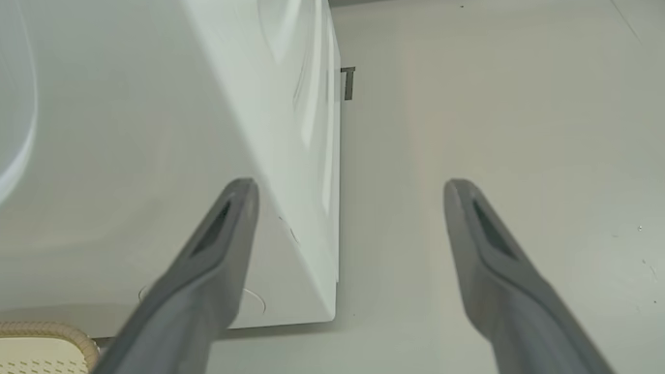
[INFO] lens-to-point at (315, 212) distance: 0.423 metres
[INFO] lens-to-point at (228, 37) distance: 0.250 metres
[INFO] lens-to-point at (45, 194) distance: 0.298 metres
[INFO] lens-to-white washing machine at pixel (148, 44) distance: 0.221 metres
